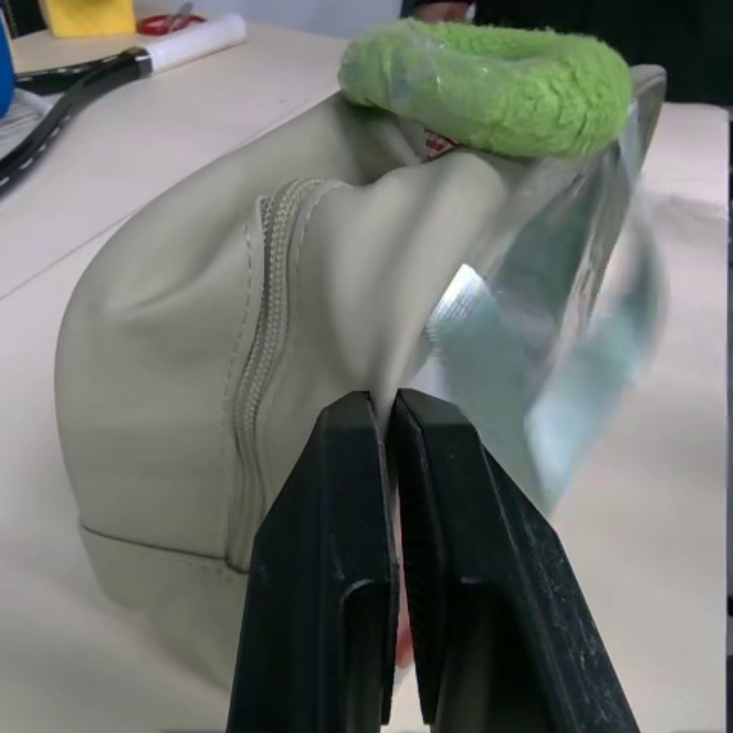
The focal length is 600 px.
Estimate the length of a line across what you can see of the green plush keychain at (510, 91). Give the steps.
Physical size ≈ 6.7 cm
Edge pixels: (339, 77), (631, 101)
Size in pixels = √((631 − 339)² + (101 − 77)²) = 293 px
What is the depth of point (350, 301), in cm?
10.9
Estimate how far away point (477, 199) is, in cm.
12.4
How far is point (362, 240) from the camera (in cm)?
11.5
